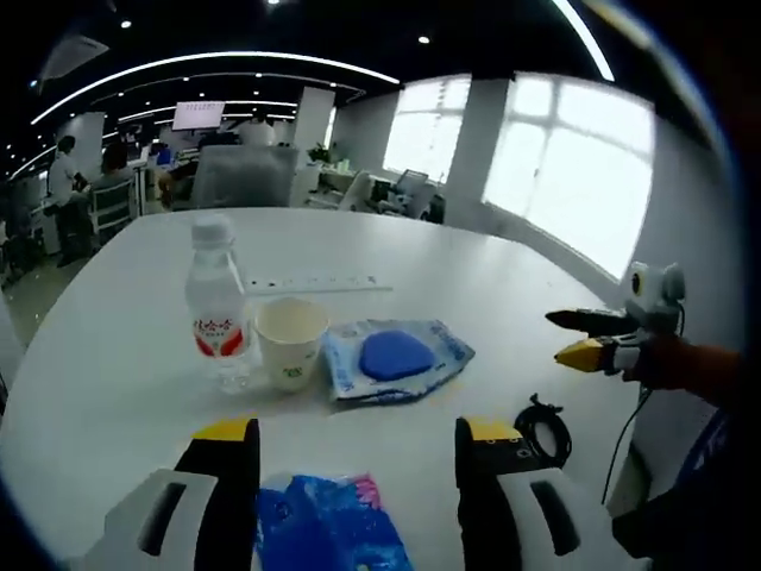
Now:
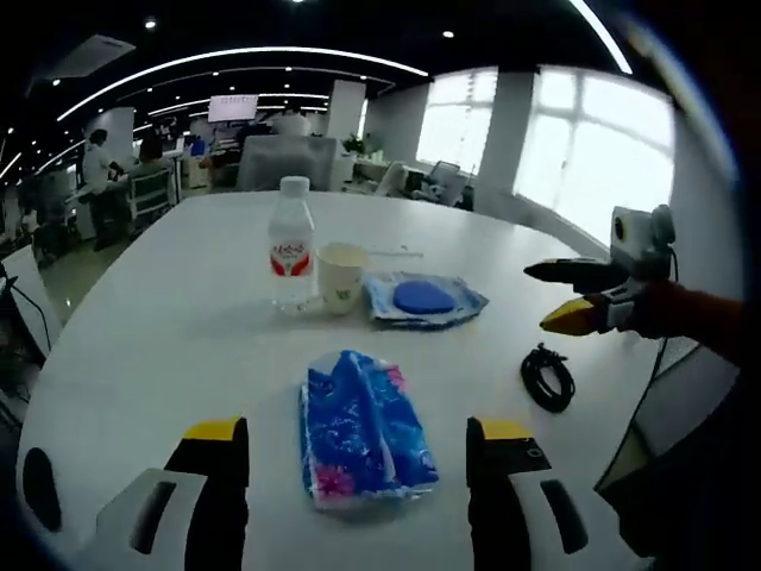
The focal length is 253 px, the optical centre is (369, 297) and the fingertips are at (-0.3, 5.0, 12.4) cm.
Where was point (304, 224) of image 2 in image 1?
[230, 284]
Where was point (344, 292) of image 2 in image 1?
[294, 369]
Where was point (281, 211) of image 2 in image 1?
[199, 266]
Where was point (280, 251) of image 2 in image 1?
[201, 328]
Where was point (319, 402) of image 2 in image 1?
[274, 527]
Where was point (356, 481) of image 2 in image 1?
out of view
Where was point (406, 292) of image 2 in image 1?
[374, 350]
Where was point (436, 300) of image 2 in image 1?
[413, 357]
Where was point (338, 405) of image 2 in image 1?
[295, 538]
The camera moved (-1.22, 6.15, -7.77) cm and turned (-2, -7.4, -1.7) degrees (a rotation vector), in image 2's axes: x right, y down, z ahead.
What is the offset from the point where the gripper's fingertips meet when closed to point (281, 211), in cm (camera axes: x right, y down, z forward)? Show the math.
Same point in image 1: (199, 266)
Lens distortion: too large to triangulate
Estimated depth ~ 26.4 cm
Right of the camera ~ -10.0 cm
Down from the camera ~ -9.9 cm
From the fingertips = (right, down, depth) - fingertips = (-10.0, -9.9, 26.4) - (-0.3, 5.0, 12.4) = (-9.7, -14.9, 14.0) cm
Between the fingers? no
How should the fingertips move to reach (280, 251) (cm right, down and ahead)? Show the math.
Same point in image 1: (201, 328)
Lens distortion: too large to triangulate
Estimated depth ~ 28.5 cm
Right of the camera ~ -10.6 cm
Down from the camera ~ -5.5 cm
From the fingertips = (right, down, depth) - fingertips = (-10.6, -5.5, 28.5) - (-0.3, 5.0, 12.4) = (-10.3, -10.5, 16.1) cm
Between the fingers? no
